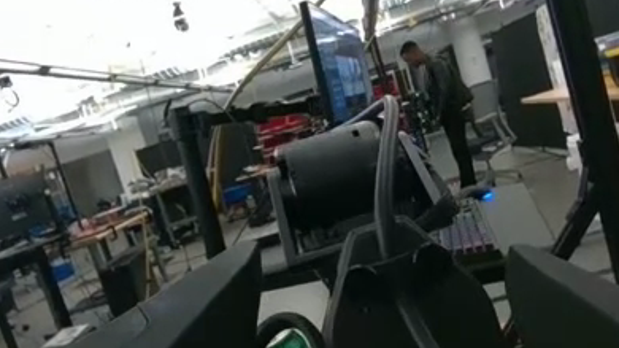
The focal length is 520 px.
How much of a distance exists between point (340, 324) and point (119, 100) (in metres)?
5.23

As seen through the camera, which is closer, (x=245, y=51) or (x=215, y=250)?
(x=215, y=250)

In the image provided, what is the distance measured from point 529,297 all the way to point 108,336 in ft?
0.24

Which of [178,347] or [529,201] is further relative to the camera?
[529,201]

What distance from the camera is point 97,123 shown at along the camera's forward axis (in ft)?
16.36

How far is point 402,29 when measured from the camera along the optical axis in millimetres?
4997

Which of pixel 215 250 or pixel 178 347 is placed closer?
pixel 178 347

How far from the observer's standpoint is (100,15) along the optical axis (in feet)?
14.31

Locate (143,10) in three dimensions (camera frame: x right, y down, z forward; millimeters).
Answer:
(-1456, -1442, 4613)

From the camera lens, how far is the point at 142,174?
5055 millimetres

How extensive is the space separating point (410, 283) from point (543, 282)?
8.4 centimetres

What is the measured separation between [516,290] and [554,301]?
15 millimetres

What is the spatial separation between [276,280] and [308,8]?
580mm

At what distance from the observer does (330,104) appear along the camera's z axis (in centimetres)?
100.3

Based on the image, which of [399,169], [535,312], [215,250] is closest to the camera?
[535,312]

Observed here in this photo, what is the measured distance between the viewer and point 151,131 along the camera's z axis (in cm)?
510.7

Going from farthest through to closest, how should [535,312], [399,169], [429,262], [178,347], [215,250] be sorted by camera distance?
[215,250], [399,169], [429,262], [535,312], [178,347]

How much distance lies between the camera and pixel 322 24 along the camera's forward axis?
1017 millimetres

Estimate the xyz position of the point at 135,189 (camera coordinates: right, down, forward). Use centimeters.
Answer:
(-165.7, 15.3, 502.5)

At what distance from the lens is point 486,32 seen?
16.484ft

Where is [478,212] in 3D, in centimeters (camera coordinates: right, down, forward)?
(41.7, 9.4, 124.6)

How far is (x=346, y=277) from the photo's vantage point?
168 millimetres

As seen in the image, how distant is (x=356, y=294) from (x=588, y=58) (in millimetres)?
566
